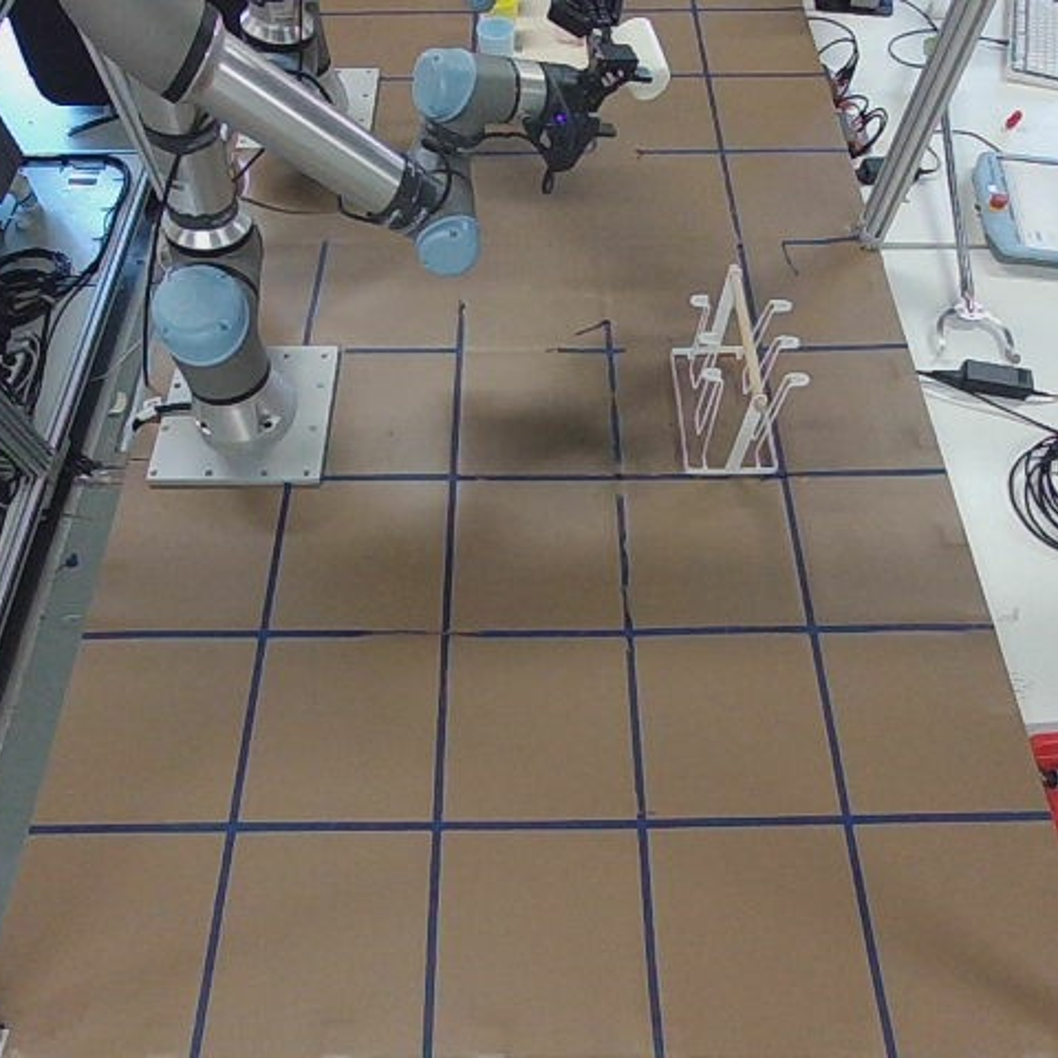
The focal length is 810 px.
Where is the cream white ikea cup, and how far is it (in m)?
(644, 42), 1.126 m
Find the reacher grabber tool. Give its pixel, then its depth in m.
(968, 311), 1.411 m
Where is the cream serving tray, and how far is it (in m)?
(552, 42), 1.704 m
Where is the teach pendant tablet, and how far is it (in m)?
(1050, 212), 1.524 m
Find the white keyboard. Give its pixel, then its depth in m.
(1039, 45), 1.765 m
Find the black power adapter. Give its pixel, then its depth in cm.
(1006, 380), 134.2 cm
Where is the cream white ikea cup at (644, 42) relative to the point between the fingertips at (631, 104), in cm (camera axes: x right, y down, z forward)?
1.9, -9.0, 0.9
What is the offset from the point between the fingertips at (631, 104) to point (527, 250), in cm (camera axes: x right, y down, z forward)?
-14.3, 10.5, 28.9
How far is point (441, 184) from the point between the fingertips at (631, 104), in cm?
35.5
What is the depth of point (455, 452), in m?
1.20
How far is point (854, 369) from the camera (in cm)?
126.8
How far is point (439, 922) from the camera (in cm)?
89.5
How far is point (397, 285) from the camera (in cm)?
136.8
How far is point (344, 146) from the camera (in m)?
0.85
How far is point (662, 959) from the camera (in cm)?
87.4
